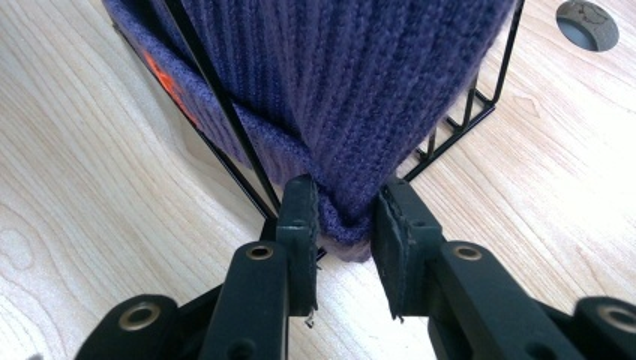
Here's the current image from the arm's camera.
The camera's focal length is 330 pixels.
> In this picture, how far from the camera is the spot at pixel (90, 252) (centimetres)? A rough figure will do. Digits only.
16
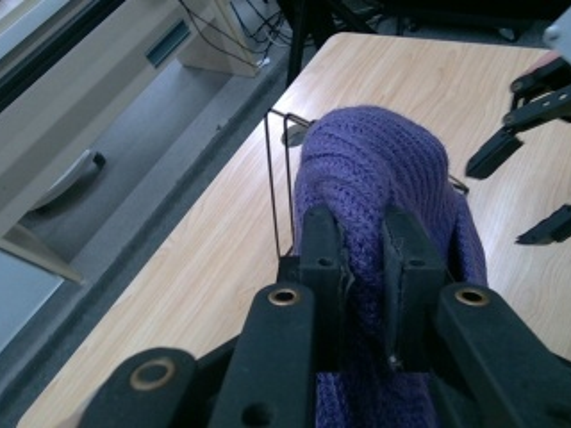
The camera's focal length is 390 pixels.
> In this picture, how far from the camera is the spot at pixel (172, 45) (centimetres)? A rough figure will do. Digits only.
149
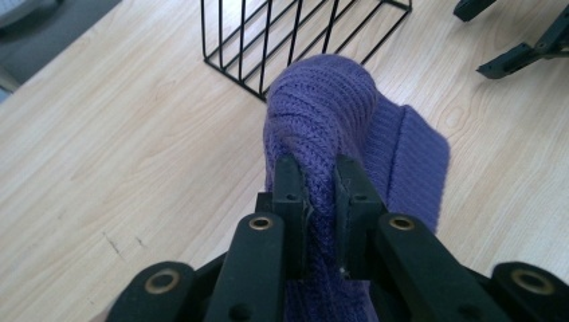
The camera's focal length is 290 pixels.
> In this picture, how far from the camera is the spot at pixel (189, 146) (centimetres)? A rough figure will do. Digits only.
31
